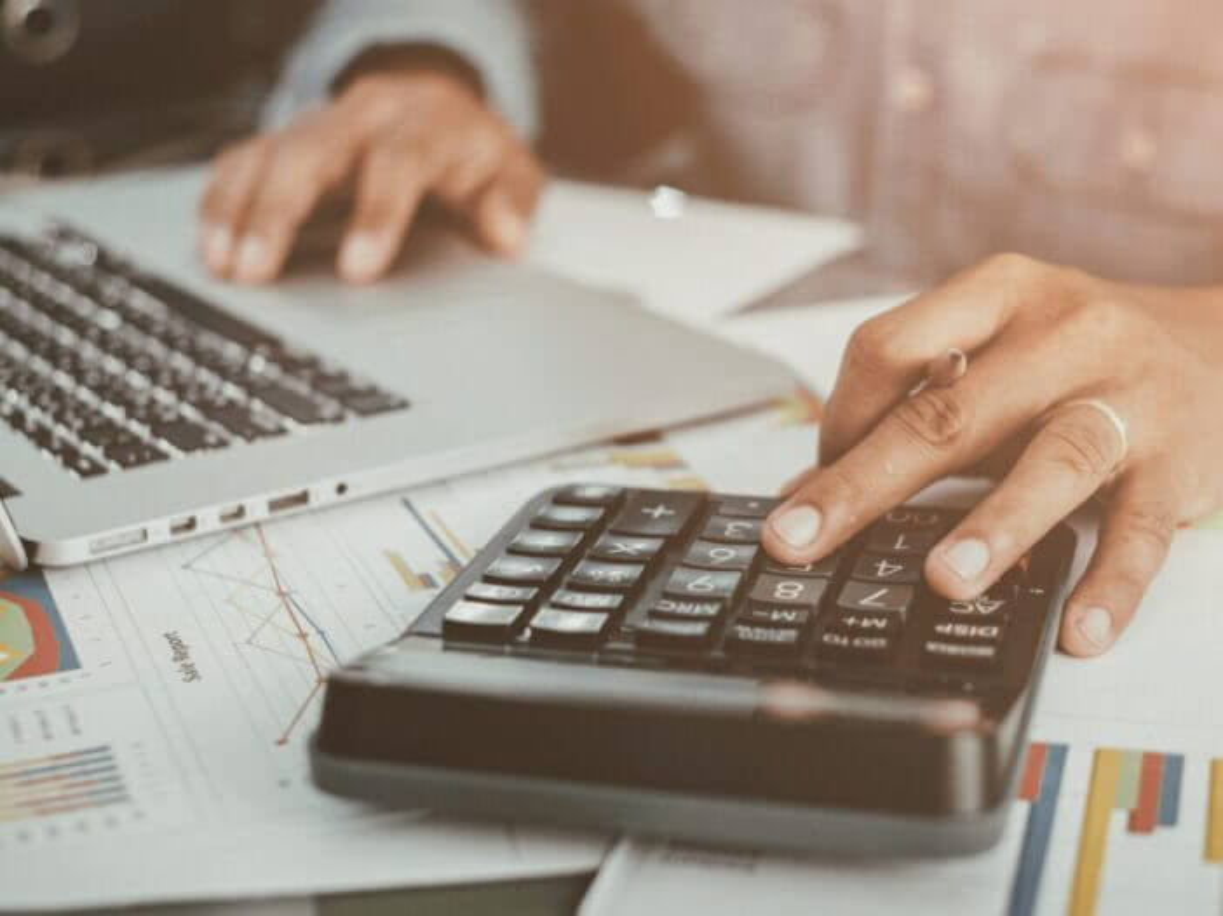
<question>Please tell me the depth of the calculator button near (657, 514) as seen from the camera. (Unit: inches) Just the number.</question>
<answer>22.6</answer>
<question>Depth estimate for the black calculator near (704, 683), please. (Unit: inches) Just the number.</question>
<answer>19.1</answer>
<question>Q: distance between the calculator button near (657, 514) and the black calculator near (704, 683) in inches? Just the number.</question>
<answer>3.7</answer>
